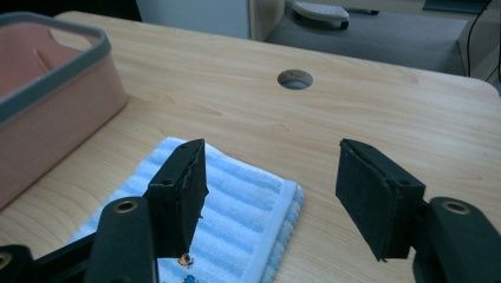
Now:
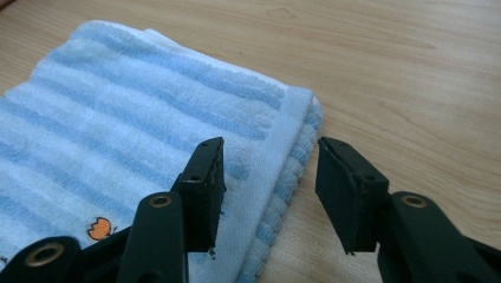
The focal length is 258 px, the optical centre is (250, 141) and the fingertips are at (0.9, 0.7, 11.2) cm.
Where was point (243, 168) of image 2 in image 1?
[260, 226]
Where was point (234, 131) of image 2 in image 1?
[254, 205]
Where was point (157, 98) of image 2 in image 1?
[210, 185]
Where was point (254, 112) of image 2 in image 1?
[265, 194]
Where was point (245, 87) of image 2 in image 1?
[260, 180]
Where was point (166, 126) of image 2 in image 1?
[216, 202]
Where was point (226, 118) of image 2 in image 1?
[249, 197]
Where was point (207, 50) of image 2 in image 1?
[235, 152]
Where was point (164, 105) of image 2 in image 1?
[215, 189]
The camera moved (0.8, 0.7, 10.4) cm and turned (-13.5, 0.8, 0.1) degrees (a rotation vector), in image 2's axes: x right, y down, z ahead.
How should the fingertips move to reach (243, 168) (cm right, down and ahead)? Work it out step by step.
Same point in image 1: (260, 226)
Lens distortion: small
Corrected for the turn = (260, 226) rotated by (13.5, -0.8, -0.1) degrees = (256, 162)
Shift in x = 256 - 243 = 13 px
Pixels from centre = 256 - 250 = 6 px
Depth = (focal length * move right - pixels from centre * move ahead) / shift = (258 * 0.8 - 6 * 10.4) / 13 = (206.4 - 62.4) / 13 = 144 / 13 = 11.1 cm
Right of the camera = (x - centre x) * depth / focal length = (243 - 250) * 11.1 / 258 = -0.3 cm
Down from the camera = (y - centre y) * depth / focal length = (168 - 141) * 11.1 / 258 = 1.2 cm
Offset = (right, down, depth) - fingertips = (-0.3, 1.2, 11.1) - (0.9, 0.7, 11.2) = (-1.2, 0.5, -0.1) cm
Between the fingers? yes
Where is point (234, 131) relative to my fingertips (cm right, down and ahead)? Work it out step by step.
Same point in image 1: (254, 205)
Lens distortion: small, but the parallax is too slight for a reliable depth
Depth ≈ 11.8 cm
Right of the camera = (x - centre x) * depth / focal length = (234 - 250) * 11.8 / 258 = -0.7 cm
Down from the camera = (y - centre y) * depth / focal length = (131 - 141) * 11.8 / 258 = -0.5 cm
Offset = (right, down, depth) - fingertips = (-0.7, -0.5, 11.8) - (0.9, 0.7, 11.2) = (-1.6, -1.2, 0.6) cm
Between the fingers? maybe
